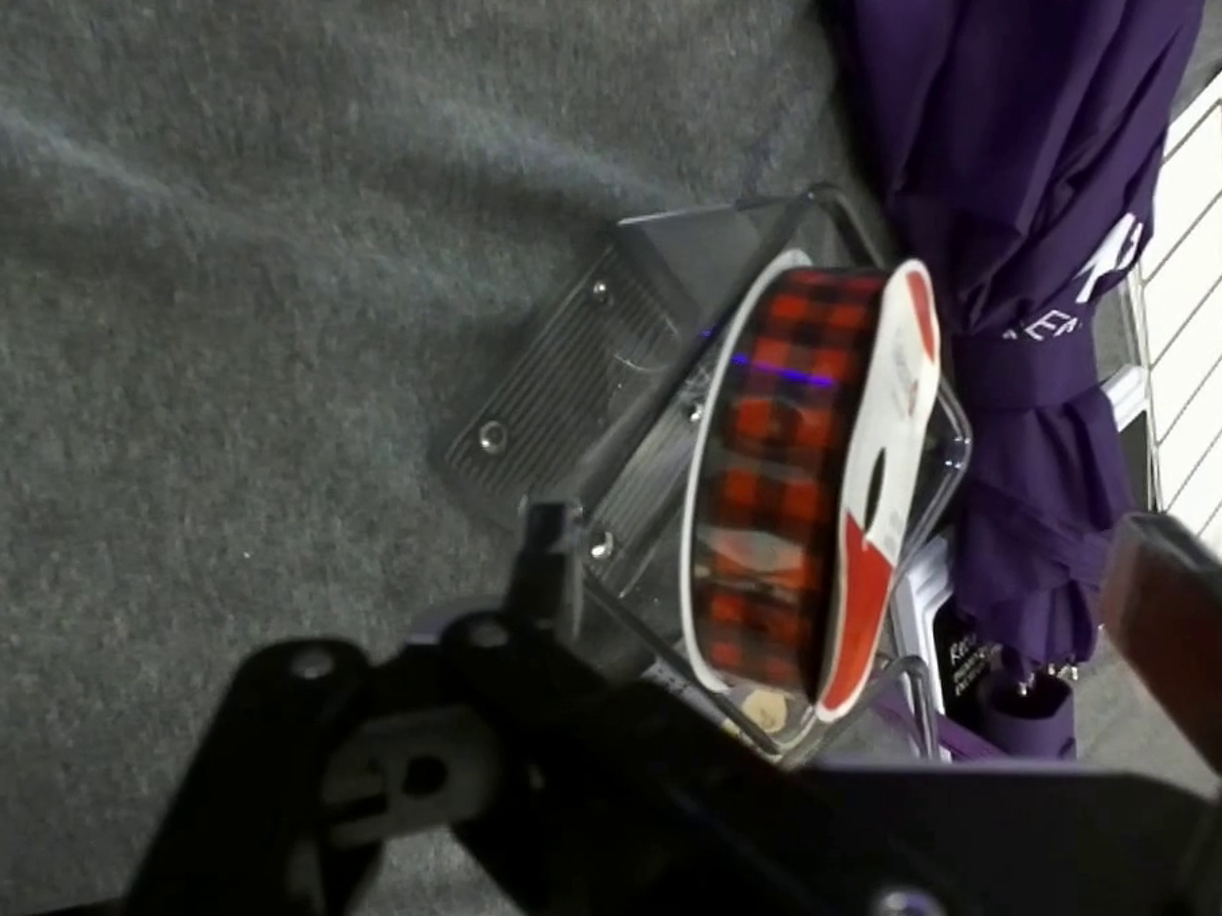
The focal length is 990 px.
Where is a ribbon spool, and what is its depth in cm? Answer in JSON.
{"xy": [784, 555], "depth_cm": 17.3}
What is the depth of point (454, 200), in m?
0.23
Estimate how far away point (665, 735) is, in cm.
9.1
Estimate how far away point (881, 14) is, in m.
0.28
